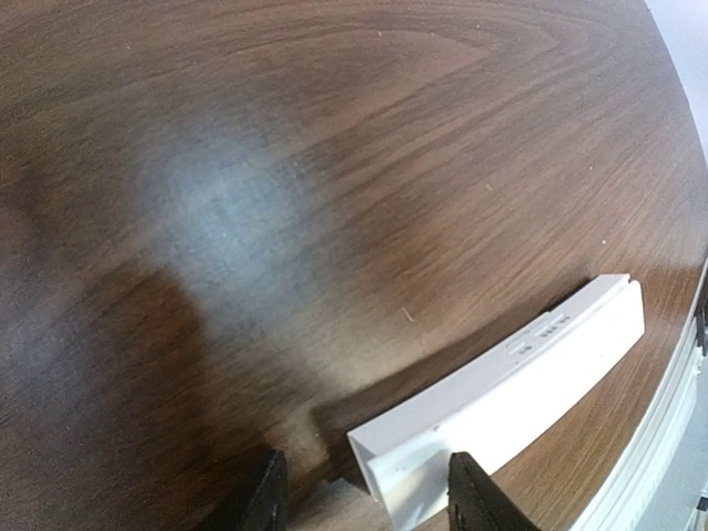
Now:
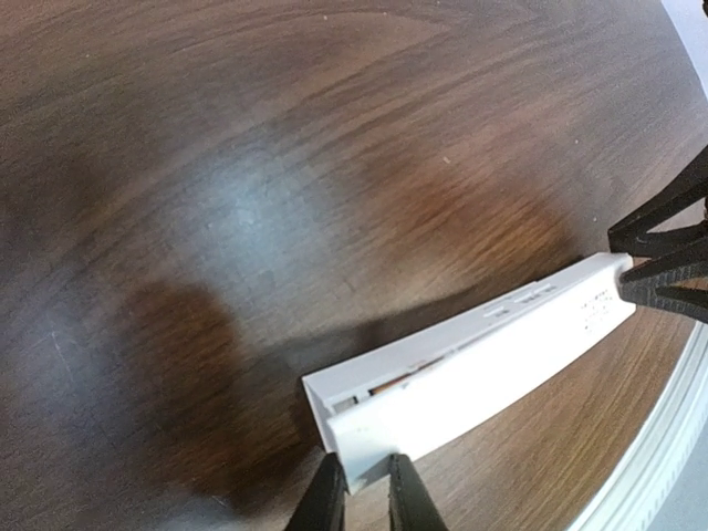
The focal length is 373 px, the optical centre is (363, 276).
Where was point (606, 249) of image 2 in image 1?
[611, 270]
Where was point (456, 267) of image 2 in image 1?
[495, 290]
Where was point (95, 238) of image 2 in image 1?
[143, 258]
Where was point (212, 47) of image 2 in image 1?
[270, 52]
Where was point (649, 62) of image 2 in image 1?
[648, 87]
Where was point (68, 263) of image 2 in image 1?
[109, 286]
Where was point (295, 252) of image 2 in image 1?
[358, 277]
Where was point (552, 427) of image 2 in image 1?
[564, 435]
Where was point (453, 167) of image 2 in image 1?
[493, 194]
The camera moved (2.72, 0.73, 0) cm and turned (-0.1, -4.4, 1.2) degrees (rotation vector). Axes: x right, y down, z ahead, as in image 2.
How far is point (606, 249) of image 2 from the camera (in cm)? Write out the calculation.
Match in image 1: (611, 270)
Lens distortion: too large to triangulate
Estimated depth ≈ 17.3 cm
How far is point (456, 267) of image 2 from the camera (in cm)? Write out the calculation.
Match in image 1: (495, 290)
Lens distortion: small
With the camera's turn undone = (495, 290) rotated by (0.1, 4.4, -1.2) degrees = (528, 287)
Disparity in x = 528 - 456 = 72 px
Pixels from centre = 528 - 363 = 165 px
Depth = (focal length × move right - pixels from centre × move ahead) / disparity = (373 × 2.72 - 165 × 0) / 72 = (1014.56 - 0) / 72 = 1014.56 / 72 = 14.1 cm
